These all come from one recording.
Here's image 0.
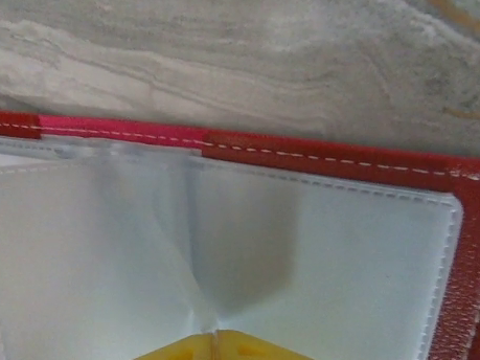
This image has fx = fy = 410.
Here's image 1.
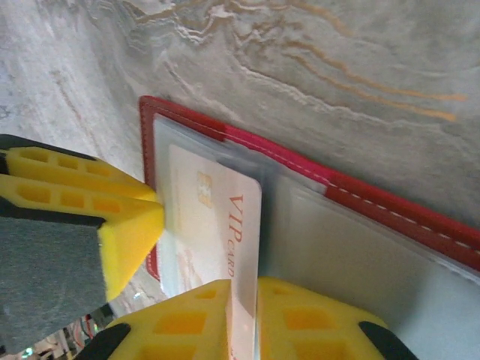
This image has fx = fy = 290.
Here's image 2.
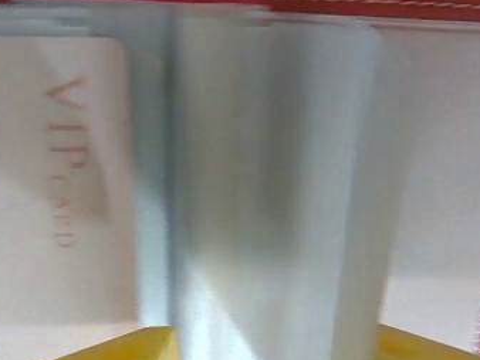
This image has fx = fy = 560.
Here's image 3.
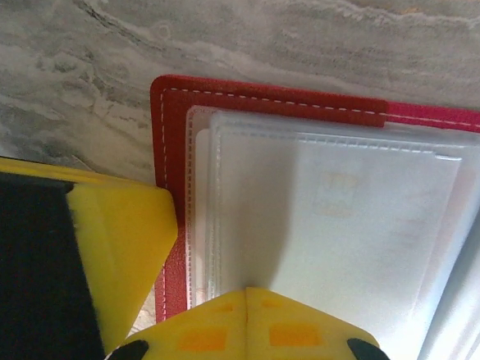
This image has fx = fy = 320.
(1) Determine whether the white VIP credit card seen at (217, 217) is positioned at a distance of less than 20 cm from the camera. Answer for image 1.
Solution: Yes.
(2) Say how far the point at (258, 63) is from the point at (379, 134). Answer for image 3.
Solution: 3 cm.
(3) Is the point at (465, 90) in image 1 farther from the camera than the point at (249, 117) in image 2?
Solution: No.
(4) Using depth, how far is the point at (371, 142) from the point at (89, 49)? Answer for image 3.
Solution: 8 cm.
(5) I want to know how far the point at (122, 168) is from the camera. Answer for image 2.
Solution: 10 cm.
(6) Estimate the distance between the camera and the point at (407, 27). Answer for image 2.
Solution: 9 cm.
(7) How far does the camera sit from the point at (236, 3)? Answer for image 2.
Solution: 9 cm.
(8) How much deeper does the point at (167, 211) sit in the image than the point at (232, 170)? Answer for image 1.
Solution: 4 cm.
